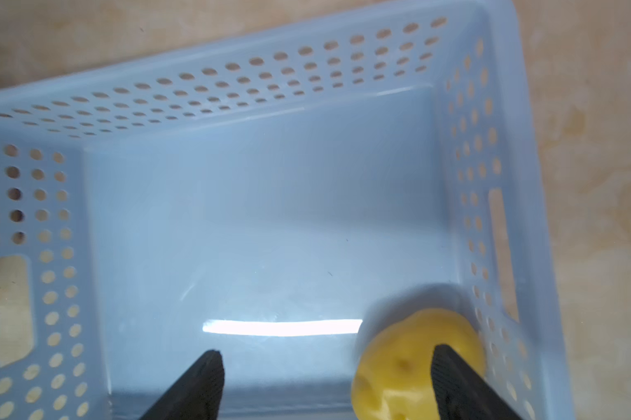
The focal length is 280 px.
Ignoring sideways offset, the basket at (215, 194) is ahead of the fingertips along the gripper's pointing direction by 150 mm.
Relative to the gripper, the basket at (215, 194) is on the left.
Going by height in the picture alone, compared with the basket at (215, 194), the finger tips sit lower.
